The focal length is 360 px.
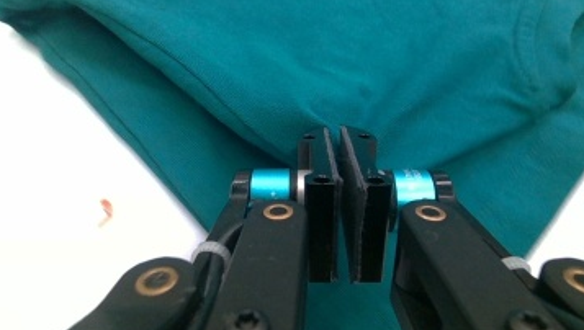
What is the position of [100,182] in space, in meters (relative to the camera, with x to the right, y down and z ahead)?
(-0.069, 0.006, 0.130)

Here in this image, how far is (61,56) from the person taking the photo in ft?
0.47

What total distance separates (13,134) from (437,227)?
0.15 m

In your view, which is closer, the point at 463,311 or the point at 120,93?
the point at 463,311

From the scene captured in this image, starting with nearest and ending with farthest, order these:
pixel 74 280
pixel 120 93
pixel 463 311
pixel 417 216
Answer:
pixel 463 311
pixel 417 216
pixel 74 280
pixel 120 93

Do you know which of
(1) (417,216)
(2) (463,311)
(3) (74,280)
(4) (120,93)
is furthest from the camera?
(4) (120,93)

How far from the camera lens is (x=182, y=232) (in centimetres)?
12.0

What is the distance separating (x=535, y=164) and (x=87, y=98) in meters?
0.17

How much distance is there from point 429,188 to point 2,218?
0.444 feet

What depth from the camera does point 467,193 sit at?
4.53 inches

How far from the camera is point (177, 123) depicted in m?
0.13

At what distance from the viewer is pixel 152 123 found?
12.7 centimetres

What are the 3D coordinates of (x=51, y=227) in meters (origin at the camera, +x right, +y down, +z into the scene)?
(-0.080, 0.021, 0.120)

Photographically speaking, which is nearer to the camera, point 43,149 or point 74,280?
point 74,280

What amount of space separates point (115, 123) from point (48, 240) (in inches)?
1.75

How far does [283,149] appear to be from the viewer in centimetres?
11.8

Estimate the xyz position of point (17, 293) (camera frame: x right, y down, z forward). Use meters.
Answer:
(-0.083, 0.039, 0.110)

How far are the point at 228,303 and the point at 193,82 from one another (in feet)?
0.30

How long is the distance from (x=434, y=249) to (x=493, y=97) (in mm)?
107

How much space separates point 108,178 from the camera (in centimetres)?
13.0

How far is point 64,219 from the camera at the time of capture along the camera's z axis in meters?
0.12

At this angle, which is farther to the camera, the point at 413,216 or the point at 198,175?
the point at 198,175

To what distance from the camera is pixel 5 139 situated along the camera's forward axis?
13.7 cm
